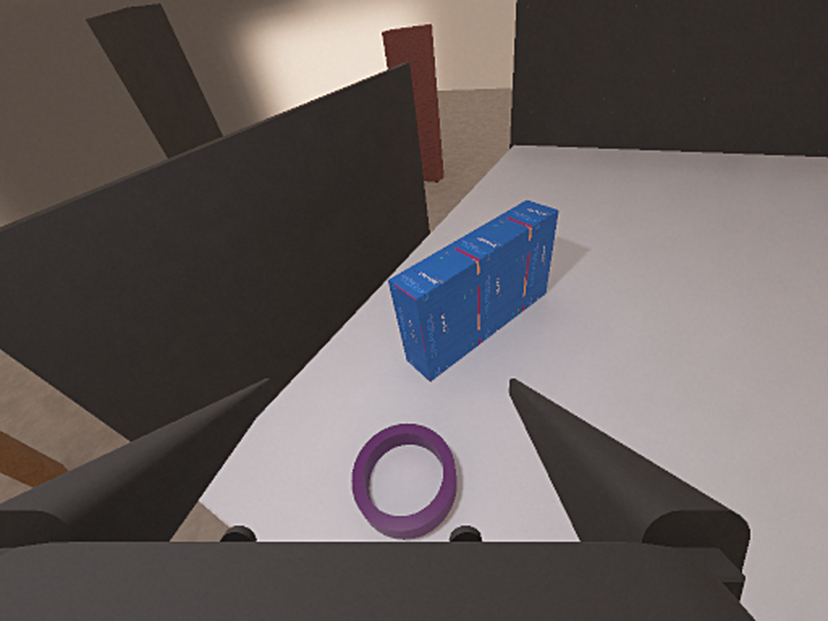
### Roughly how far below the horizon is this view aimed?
42°.

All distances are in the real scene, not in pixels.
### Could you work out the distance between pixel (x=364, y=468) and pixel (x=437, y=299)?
7.1 inches.

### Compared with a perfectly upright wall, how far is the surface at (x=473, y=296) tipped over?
0°.

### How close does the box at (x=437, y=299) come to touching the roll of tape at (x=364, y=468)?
2.7 inches.

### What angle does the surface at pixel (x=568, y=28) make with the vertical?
0°.

